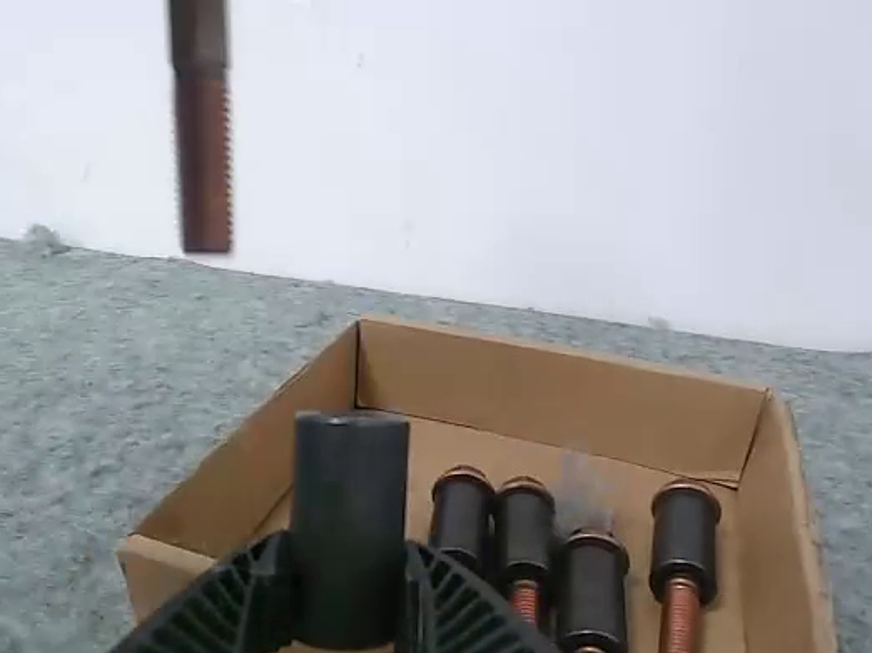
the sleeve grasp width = 0.7 inches
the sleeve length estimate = 1.5 inches
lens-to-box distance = 11.0 inches
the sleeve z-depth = 4.6 inches
